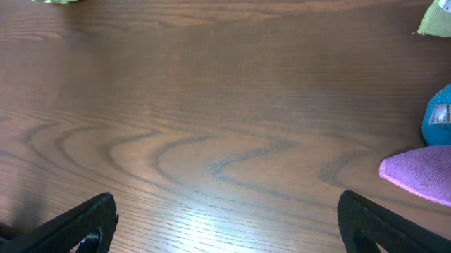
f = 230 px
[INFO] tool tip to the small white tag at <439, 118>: 0.26 metres
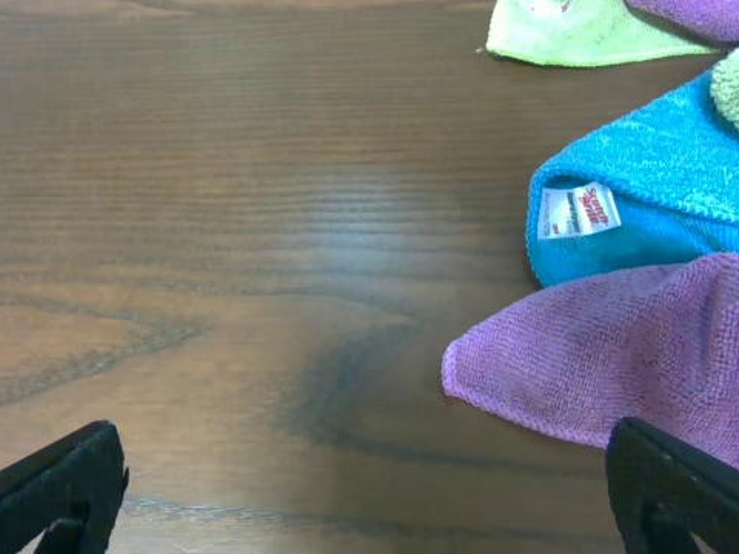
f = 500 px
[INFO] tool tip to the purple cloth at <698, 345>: 0.11 metres
